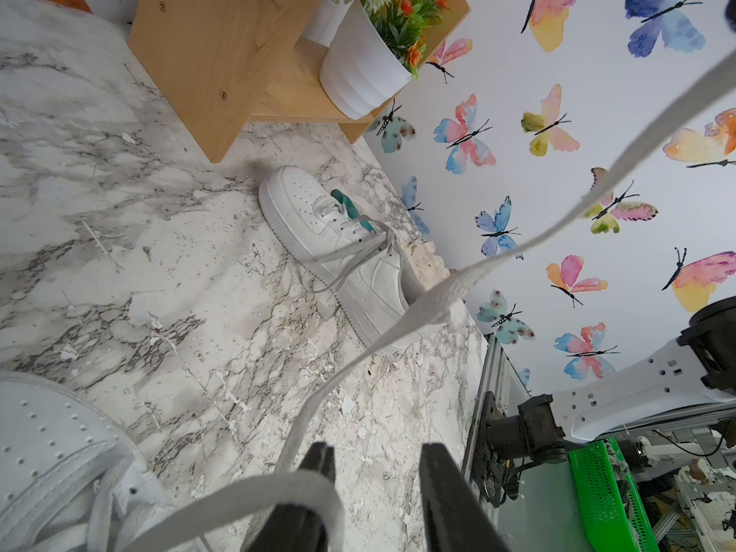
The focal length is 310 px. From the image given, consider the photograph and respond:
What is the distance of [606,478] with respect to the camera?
2.344 ft

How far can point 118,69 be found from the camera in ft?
1.113

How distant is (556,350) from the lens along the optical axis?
761mm

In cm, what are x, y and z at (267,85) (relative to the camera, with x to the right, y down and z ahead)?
(-10.1, -17.9, 31.6)

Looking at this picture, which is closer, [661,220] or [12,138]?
[12,138]

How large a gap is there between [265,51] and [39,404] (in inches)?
11.79

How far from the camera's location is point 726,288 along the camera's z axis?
0.580 meters

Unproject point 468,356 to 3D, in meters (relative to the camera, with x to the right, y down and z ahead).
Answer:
(0.216, 0.163, 0.657)

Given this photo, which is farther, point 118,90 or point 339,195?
point 339,195

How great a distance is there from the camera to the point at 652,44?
53.4 cm

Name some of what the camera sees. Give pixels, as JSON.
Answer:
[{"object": "lace", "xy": [452, 287]}]

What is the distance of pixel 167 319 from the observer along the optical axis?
26.7 cm

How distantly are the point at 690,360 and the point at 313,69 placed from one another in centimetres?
62.2

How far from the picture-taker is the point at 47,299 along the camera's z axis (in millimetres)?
220

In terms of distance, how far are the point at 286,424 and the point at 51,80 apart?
1.182ft

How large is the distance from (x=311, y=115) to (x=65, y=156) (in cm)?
27.3

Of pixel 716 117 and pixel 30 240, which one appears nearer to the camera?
pixel 30 240

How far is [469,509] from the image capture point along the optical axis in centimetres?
6.5
